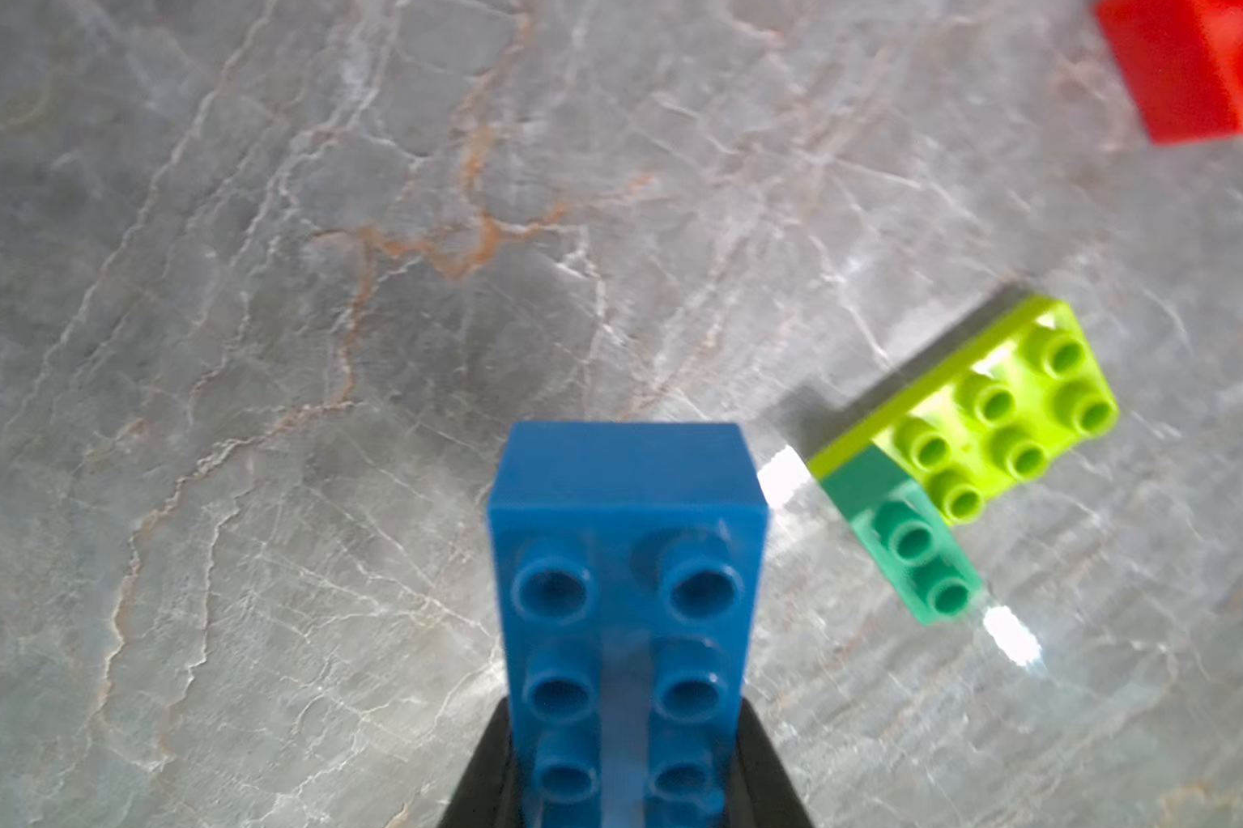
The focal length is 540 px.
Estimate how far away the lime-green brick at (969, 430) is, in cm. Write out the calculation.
Real span ≈ 3.1 cm
Opposite edges: (928, 373), (1011, 487)
Span in the image = √((1011 - 928)² + (487 - 373)²) = 141 px
Distance from the camera = focal length · real span / span in the image = 540 · 3.1 / 141 = 11.9 cm
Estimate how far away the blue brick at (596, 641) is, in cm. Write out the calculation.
Real span ≈ 3.1 cm
Opposite edges: (504, 641), (747, 643)
Span in the image = √((747 - 504)² + (643 - 641)²) = 243 px
Distance from the camera = focal length · real span / span in the image = 540 · 3.1 / 243 = 6.9 cm
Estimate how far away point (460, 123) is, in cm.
10.7
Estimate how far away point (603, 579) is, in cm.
6.7
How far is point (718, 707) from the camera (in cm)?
7.1
